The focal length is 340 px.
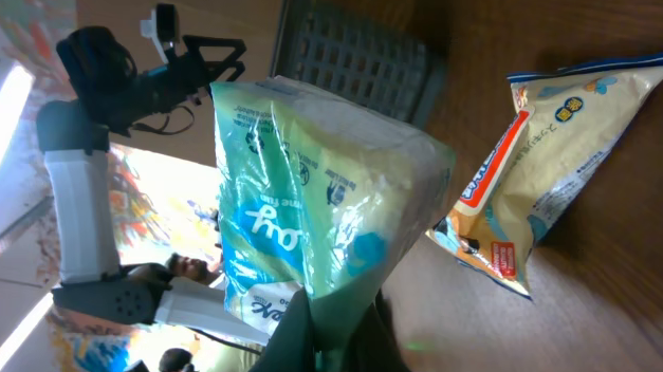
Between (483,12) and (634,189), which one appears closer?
(634,189)

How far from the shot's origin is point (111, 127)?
46.6 cm

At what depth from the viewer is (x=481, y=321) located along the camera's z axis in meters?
0.36

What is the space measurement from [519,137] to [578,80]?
0.06 m

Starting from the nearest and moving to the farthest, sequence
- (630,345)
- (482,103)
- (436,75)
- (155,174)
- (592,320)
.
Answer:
(630,345) < (592,320) < (482,103) < (436,75) < (155,174)

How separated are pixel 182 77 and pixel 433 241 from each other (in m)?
0.42

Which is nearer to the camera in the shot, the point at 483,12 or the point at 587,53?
the point at 587,53

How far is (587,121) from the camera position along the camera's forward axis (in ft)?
0.81

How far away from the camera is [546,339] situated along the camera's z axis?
285 millimetres

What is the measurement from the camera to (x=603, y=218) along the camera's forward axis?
0.848 ft

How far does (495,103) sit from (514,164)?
175 mm

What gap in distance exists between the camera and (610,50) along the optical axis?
0.28 metres

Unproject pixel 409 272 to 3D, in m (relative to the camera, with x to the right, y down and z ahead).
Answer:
(0.125, 0.138, 0.551)

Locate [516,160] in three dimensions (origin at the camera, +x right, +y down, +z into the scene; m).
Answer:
(0.149, -0.021, 0.275)

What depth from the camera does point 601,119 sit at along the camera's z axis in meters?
0.24

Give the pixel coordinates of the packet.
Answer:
(311,196)

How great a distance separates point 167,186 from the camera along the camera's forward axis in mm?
2555

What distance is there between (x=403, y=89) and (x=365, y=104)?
67 millimetres
